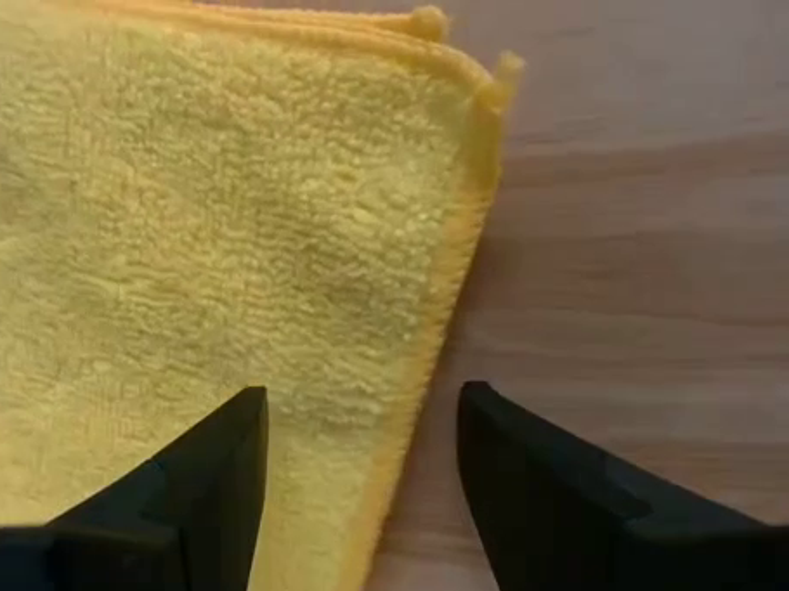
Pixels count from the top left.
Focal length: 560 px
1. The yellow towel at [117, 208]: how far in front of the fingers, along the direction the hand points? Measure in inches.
about 0.7 in
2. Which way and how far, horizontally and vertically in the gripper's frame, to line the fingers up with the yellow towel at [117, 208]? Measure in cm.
left by 5.1 cm, up by 3.6 cm
